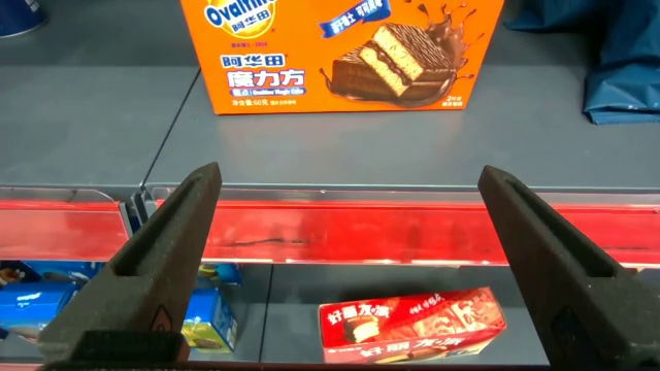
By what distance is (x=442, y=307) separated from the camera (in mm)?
473

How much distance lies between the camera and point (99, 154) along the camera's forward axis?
8.94 inches

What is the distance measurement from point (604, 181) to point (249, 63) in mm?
239

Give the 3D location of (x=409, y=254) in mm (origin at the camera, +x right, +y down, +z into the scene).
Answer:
(52, 45, 216)

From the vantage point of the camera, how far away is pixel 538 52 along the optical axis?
0.306m

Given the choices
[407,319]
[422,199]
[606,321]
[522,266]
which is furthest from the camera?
[407,319]

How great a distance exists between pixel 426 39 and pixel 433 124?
0.195 ft

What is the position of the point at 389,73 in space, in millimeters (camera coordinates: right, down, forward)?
(42, -76, 232)

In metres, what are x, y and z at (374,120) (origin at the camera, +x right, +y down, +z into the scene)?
(0.034, -0.048, 0.251)

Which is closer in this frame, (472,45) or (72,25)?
(472,45)

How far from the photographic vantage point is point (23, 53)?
0.313 meters

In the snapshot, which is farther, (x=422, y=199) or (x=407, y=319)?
(x=407, y=319)

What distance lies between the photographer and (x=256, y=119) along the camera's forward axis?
253 millimetres

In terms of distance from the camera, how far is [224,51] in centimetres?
22.0

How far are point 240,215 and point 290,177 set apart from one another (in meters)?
0.038

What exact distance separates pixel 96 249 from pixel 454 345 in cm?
46.5

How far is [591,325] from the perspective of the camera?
7.1 centimetres

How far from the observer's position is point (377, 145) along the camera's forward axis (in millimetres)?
232

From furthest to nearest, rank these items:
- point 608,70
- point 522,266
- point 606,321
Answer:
point 608,70 > point 522,266 > point 606,321

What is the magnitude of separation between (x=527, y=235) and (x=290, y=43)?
7.10 inches

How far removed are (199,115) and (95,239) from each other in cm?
10.9

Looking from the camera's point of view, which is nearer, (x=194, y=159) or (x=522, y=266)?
(x=522, y=266)

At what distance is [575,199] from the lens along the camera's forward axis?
199 mm
